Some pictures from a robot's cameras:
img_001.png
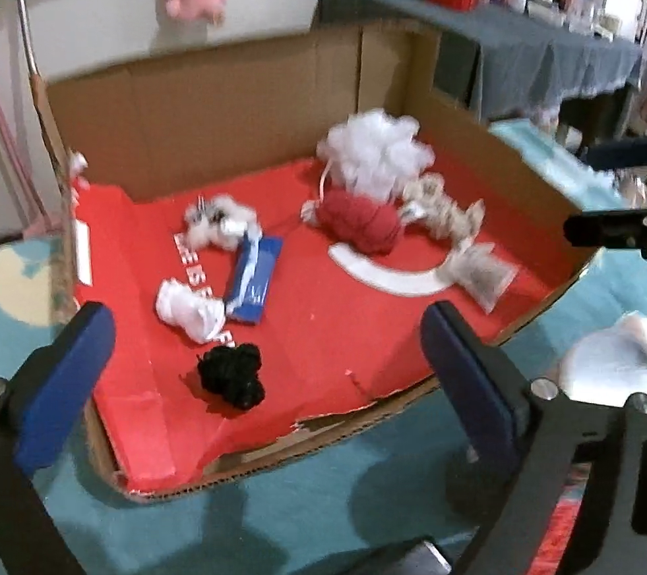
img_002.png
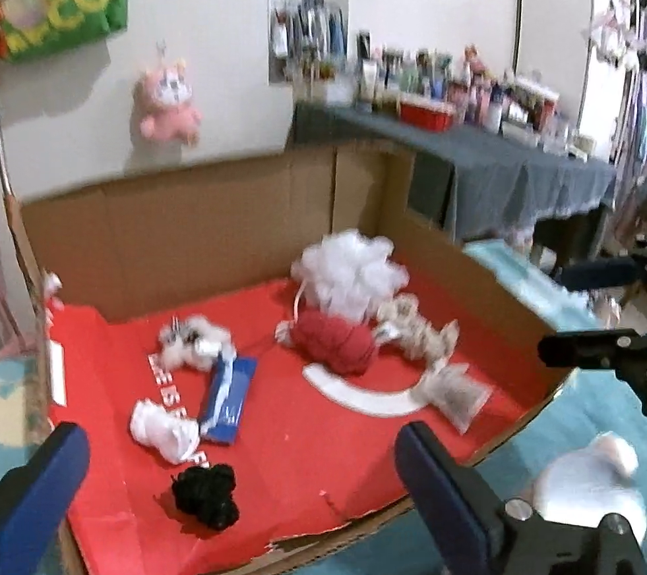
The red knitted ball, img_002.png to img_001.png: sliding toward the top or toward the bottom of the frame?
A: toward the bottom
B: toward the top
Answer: B
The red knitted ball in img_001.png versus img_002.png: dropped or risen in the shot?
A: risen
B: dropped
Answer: A
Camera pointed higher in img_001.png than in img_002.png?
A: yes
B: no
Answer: B
